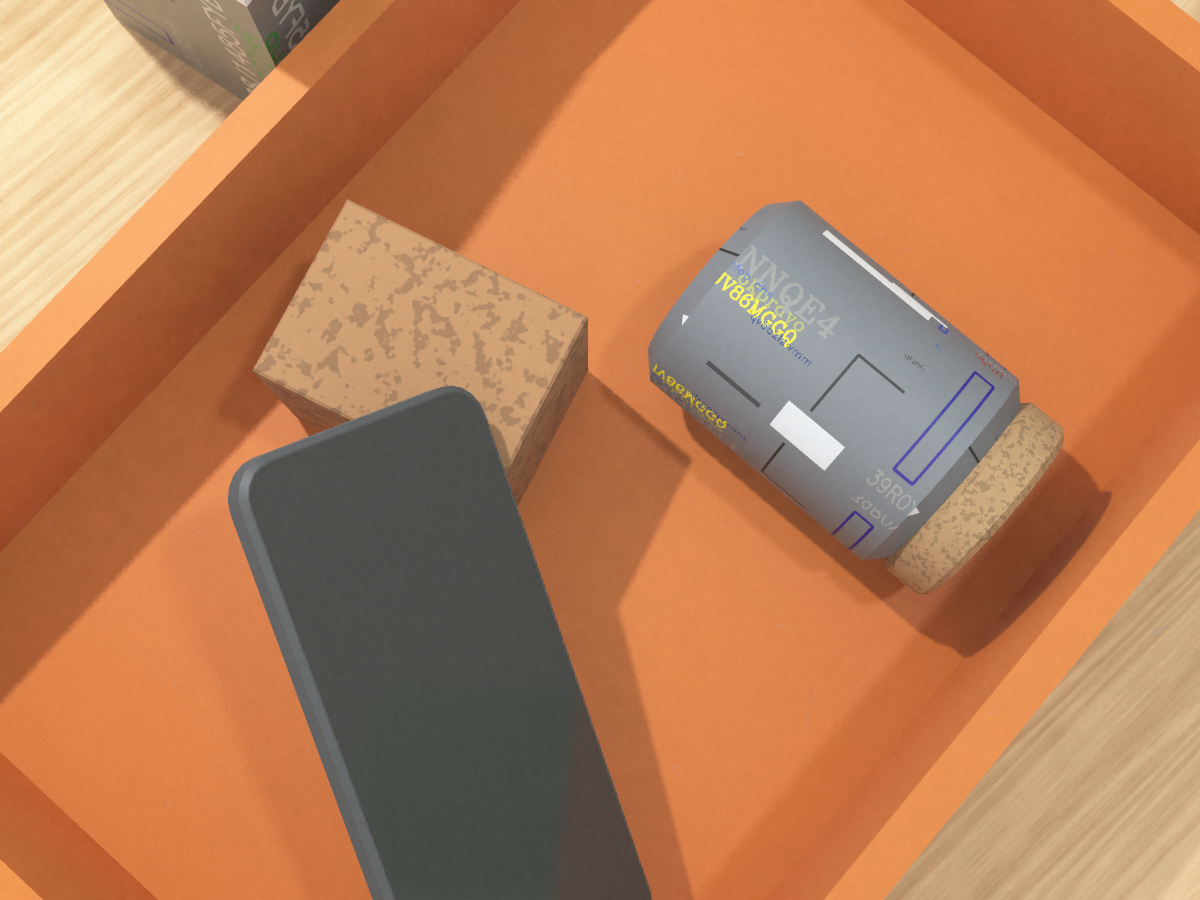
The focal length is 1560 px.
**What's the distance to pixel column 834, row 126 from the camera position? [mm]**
494mm.

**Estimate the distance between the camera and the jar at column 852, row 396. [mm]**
412mm.

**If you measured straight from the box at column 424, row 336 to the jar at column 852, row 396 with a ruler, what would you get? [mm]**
114mm.

